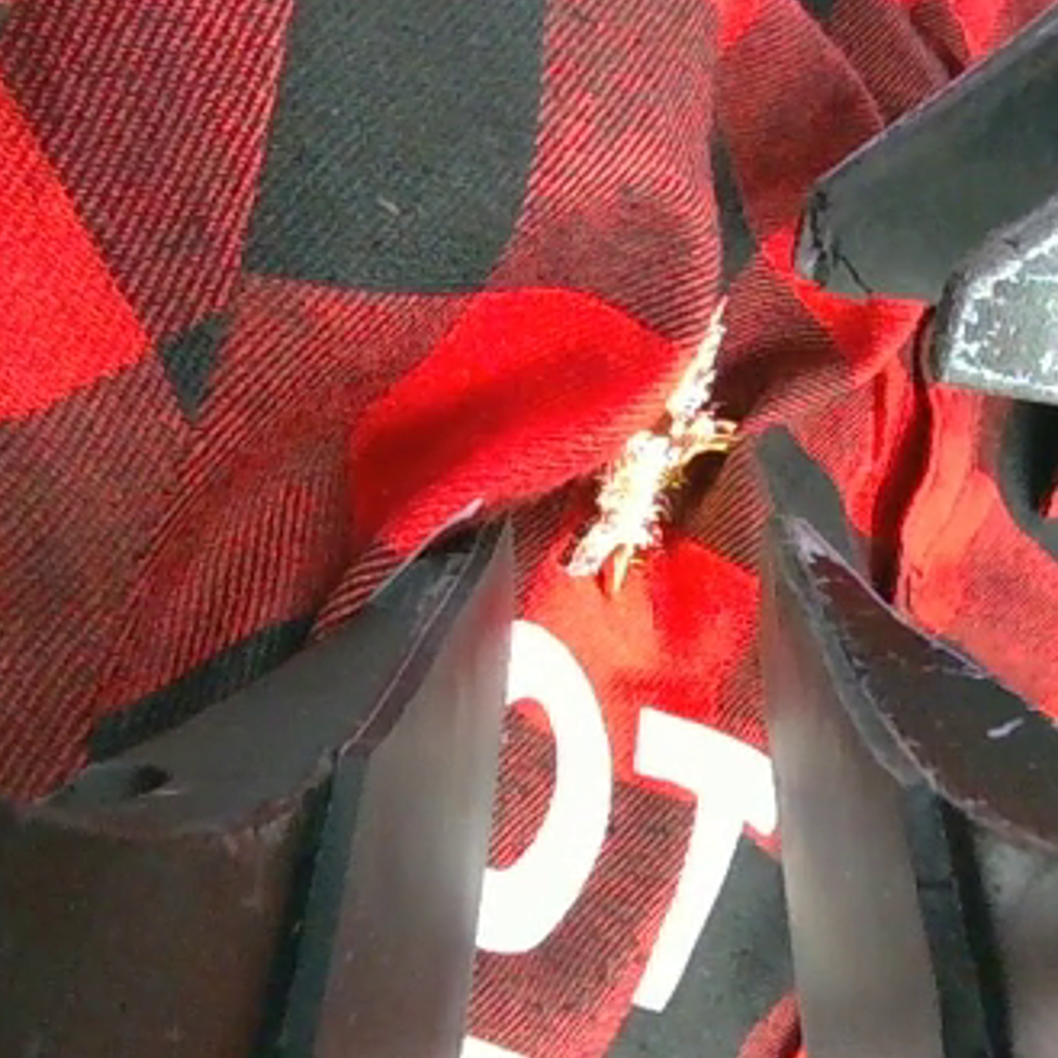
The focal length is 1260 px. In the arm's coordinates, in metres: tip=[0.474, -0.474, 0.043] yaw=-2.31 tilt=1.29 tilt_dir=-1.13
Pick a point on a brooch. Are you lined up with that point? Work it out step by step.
Brooch: pixel (657, 464)
Where the gripper would land if lowered straight down: (540, 552)
Gap right in the picture ≈ 0.011 m
Gap up in the picture ≈ 0.012 m
Picture right, in the arm's axes = (cos(yaw), sin(yaw)) = (cos(-2.31), sin(-2.31)) = (-0.674, -0.739)
Picture up, in the arm's axes = (-sin(yaw), cos(yaw)) = (0.739, -0.674)
Move = gap right × picture right + gap up × picture up = 0.011 × (-0.674, -0.739) + 0.012 × (0.739, -0.674) = (0.001, -0.016) m
Target = tip + move = (0.474, -0.474) + (0.001, -0.016) = (0.475, -0.490) m
Distance to move = √(0.001² + (-0.016)²) = 0.016 m
Lined up (within 0.02 m)? 0.016 < 0.02, so yes
